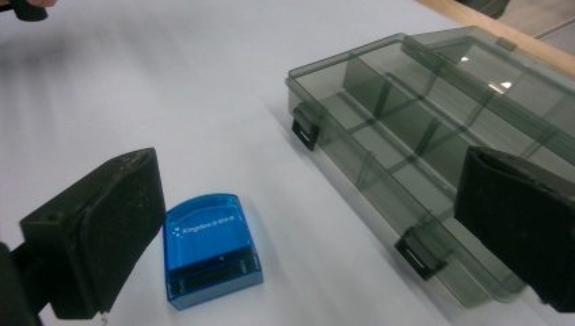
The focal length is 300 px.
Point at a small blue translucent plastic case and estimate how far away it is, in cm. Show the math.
Location: (210, 254)
Opposite edges: (187, 201), (219, 295)
Apparent span = √((219 − 187)² + (295 − 201)²) = 99 px
Physical span ≈ 5.9 cm
Depth = focal length × physical span ÷ apparent span = 300 × 5.9 ÷ 99 = 17.9 cm
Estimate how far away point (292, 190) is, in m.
0.213
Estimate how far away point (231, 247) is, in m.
0.165
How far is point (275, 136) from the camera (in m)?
0.245
